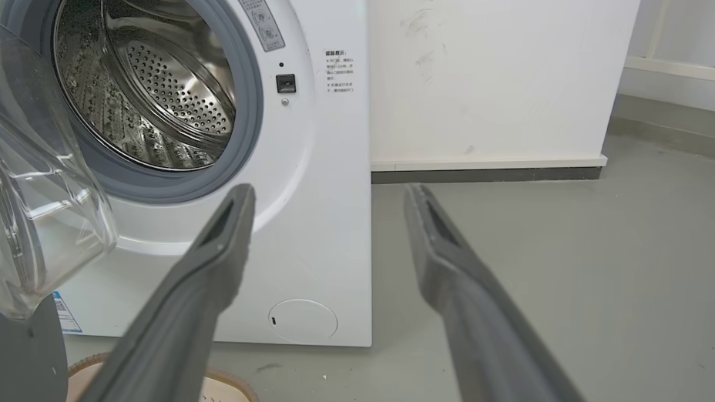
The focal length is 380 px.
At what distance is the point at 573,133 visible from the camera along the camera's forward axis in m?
1.077

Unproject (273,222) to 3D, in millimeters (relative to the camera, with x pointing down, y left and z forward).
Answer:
(29, 117, 519)

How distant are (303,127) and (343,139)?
0.172 ft

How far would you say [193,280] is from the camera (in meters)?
0.078

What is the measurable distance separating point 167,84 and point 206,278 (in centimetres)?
86.8

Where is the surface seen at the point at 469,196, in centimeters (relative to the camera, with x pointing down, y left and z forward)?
(-1.4, -30.8, 109.6)

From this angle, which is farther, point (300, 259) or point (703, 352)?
point (703, 352)

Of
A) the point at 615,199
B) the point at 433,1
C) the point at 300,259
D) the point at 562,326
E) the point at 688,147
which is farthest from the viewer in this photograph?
the point at 688,147

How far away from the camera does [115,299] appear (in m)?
0.617

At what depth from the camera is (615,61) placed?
975 millimetres

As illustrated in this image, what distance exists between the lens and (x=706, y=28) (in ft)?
4.190

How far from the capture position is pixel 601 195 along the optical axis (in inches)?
42.84

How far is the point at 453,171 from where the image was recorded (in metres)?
1.135

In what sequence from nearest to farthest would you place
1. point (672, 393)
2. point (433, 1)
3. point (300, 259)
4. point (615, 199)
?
point (300, 259) < point (672, 393) < point (433, 1) < point (615, 199)

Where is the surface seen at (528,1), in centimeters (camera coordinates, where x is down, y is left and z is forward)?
(-47.1, -40.2, 89.7)

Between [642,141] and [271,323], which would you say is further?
[642,141]

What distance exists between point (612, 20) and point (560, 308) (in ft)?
2.265

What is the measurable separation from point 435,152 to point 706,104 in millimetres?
1100

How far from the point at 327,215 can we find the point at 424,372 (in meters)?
0.342

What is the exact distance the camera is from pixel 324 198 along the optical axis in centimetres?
49.7

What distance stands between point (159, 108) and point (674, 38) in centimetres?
167.3

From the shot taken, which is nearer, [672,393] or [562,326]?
[672,393]

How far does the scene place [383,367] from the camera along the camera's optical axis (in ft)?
2.199
